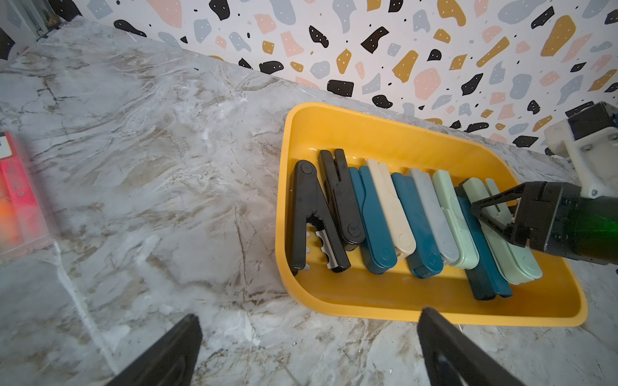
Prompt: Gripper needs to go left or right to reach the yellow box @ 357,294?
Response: Right.

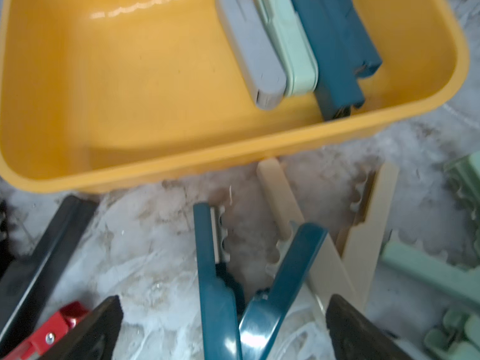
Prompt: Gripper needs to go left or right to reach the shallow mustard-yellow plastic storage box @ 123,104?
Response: Left.

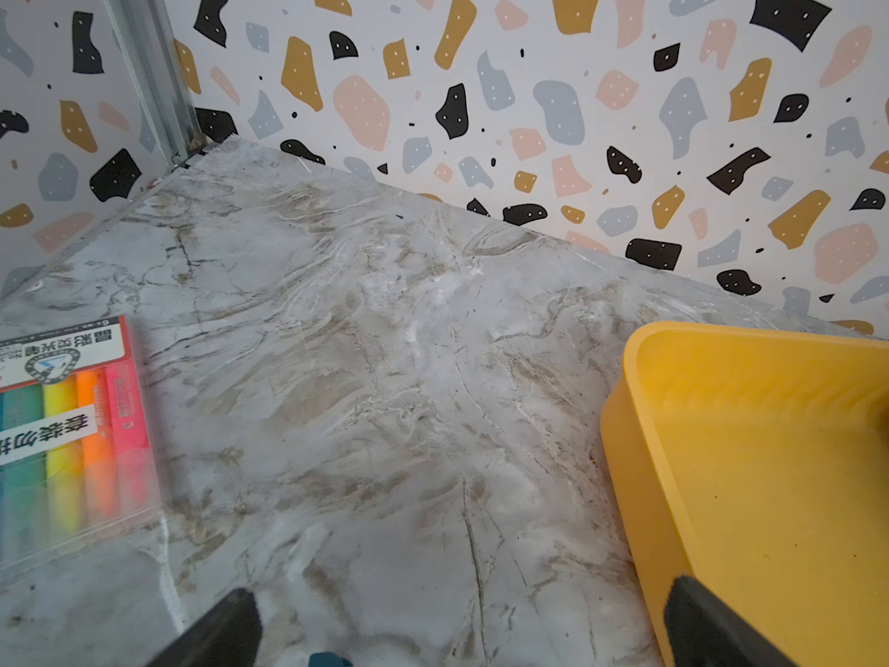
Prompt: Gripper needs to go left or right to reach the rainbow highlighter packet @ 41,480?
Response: Left.

